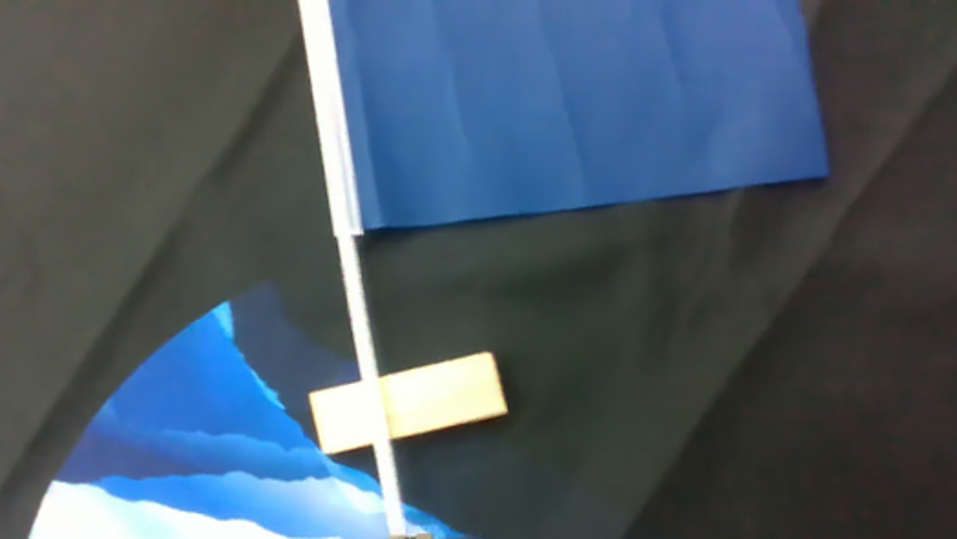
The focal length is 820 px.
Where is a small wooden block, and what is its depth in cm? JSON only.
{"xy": [442, 395], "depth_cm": 32.8}
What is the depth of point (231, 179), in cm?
34.3
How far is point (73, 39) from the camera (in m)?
0.346
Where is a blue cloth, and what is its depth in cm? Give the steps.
Location: (539, 106)
Opposite edges: (349, 116), (810, 64)
Size in the image = √((810 − 349)² + (116 − 64)²) = 464 px
Actual size ≈ 19.2 cm
Depth = focal length × actual size / size in the image = 820 × 19.2 / 464 = 33.9 cm
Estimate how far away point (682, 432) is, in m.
0.338
